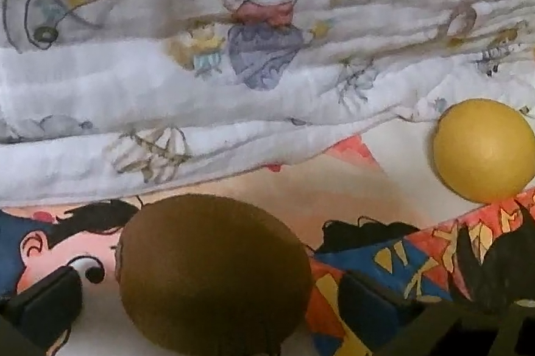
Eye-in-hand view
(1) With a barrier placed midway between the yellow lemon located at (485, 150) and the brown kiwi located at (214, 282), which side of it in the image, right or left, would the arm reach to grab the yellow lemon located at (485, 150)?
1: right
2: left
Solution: 1: right
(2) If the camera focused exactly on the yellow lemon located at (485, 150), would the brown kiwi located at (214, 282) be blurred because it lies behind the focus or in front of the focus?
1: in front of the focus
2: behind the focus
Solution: 1: in front of the focus
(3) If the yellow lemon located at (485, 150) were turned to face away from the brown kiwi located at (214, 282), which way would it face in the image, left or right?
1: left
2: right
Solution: 2: right
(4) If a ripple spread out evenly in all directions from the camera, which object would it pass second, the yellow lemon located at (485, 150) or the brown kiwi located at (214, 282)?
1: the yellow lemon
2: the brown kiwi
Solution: 1: the yellow lemon
